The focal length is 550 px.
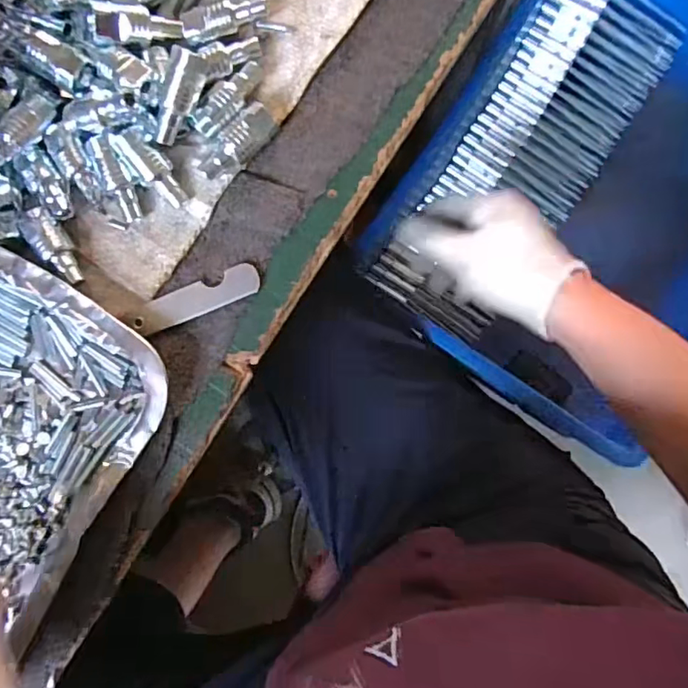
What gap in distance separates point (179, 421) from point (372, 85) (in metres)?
0.233

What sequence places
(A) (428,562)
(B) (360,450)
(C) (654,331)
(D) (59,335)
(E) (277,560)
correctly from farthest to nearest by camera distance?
1. (E) (277,560)
2. (B) (360,450)
3. (A) (428,562)
4. (C) (654,331)
5. (D) (59,335)

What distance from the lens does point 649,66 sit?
55.0cm

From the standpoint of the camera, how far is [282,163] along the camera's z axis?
0.325m

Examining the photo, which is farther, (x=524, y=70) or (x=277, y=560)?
(x=277, y=560)

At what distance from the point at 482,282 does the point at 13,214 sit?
11.85 inches

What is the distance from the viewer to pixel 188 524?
776 millimetres

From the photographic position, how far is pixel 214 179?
0.316 meters

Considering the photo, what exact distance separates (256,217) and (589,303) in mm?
211

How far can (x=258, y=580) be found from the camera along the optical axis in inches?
30.99

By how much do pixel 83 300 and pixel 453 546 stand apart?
0.940ft

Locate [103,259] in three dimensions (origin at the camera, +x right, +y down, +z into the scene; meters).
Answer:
(-0.150, -0.053, 0.324)

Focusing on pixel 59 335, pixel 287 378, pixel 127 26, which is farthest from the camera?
pixel 287 378

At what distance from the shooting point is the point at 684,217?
0.602 m

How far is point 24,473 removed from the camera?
31.4 cm

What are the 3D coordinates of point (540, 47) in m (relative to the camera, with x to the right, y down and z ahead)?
(0.190, -0.290, 0.545)

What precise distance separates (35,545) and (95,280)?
0.163m

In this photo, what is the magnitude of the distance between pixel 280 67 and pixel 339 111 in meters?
0.046

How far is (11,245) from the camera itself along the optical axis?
30.6cm

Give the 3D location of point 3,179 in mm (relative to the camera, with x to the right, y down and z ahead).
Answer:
(-206, -99, 306)

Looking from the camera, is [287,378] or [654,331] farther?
[287,378]

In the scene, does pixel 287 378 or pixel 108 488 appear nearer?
pixel 108 488

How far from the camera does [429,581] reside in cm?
37.8
